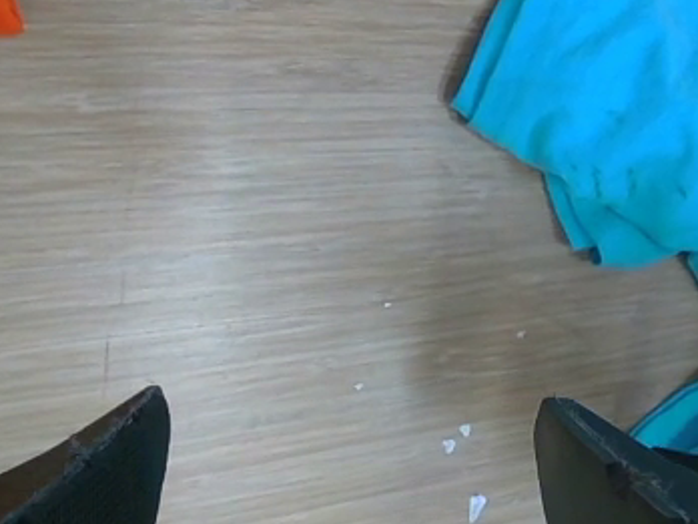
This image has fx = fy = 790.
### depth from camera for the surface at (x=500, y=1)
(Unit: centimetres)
Approximately 30.3 cm.

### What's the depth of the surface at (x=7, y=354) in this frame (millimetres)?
Maybe 279 mm.

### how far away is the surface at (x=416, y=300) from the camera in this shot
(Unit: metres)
The camera is 0.335 m from the surface at (x=416, y=300).

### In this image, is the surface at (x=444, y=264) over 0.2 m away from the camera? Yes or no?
yes

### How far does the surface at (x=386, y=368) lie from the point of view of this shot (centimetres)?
About 33.9 cm.

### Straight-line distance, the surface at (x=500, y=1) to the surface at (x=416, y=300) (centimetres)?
Close to 12.3 cm.

